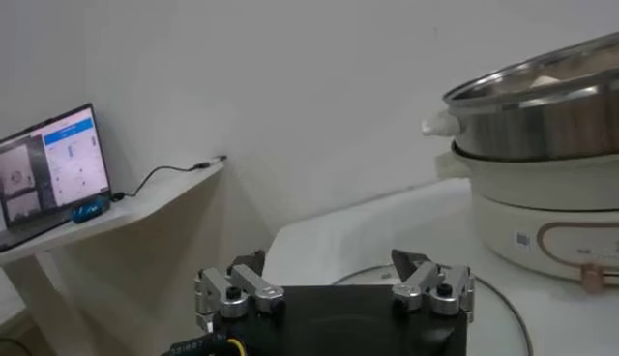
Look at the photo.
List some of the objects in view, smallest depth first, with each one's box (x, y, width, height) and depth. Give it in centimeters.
- stainless steel steamer pot: [423, 33, 196, 129], 27.5 cm
- white electric cooker: [422, 33, 197, 259], 30.2 cm
- blue electronic device: [72, 196, 38, 27], 56.8 cm
- laptop: [0, 104, 110, 148], 81.5 cm

